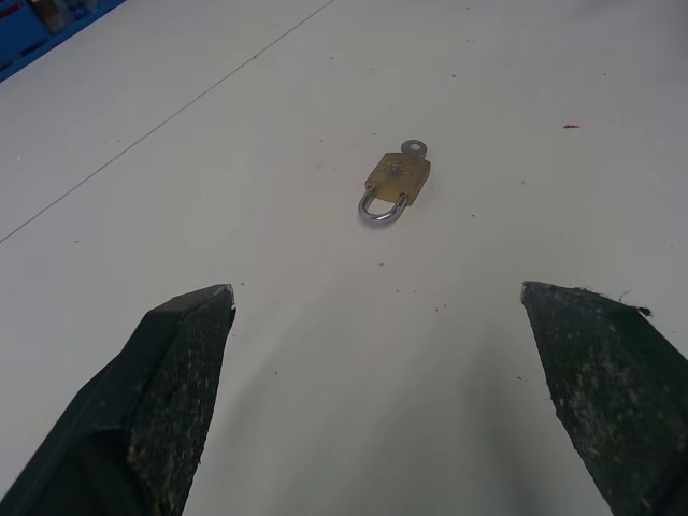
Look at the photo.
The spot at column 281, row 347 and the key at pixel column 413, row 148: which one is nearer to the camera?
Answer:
Pretty sure it's the spot at column 281, row 347.
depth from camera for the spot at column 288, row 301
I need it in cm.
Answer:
16.8 cm from the camera.
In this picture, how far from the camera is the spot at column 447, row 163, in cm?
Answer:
I'd estimate 19.8 cm.
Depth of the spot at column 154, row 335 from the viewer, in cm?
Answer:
It's about 7.1 cm away.
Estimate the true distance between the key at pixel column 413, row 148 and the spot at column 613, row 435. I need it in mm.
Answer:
The distance is about 162 mm.
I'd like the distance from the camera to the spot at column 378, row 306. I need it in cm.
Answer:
Roughly 15.9 cm.
